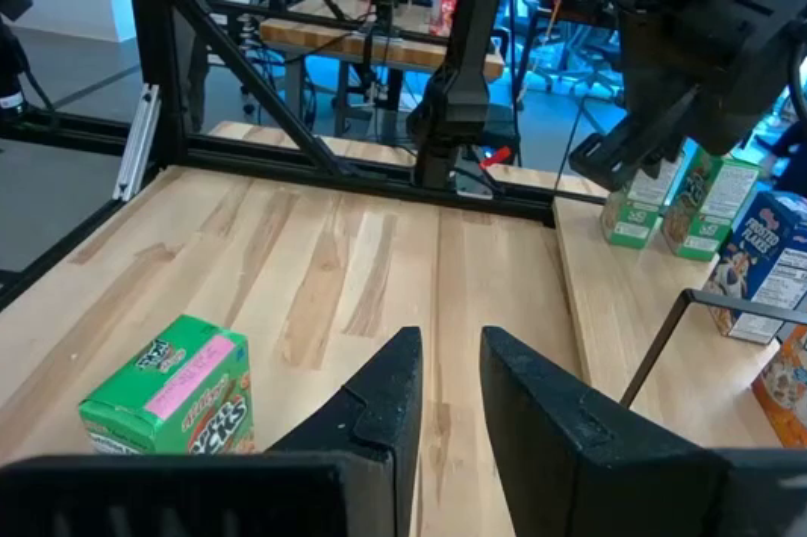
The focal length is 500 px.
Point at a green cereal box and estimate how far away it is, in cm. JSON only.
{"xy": [170, 407], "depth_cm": 22.5}
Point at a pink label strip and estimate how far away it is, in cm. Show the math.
Location: (186, 378)
Endpoints: (153, 414), (228, 339)
Apparent size = √((228 - 153)² + (414 - 339)²) = 106 px
Physical size ≈ 5.2 cm
Depth = focal length × physical size / apparent size = 500 × 5.2 / 106 = 24.5 cm
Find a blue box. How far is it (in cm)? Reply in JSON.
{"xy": [786, 242], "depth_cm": 40.4}
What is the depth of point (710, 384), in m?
0.41
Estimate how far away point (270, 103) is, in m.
0.64
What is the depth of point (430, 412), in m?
0.40
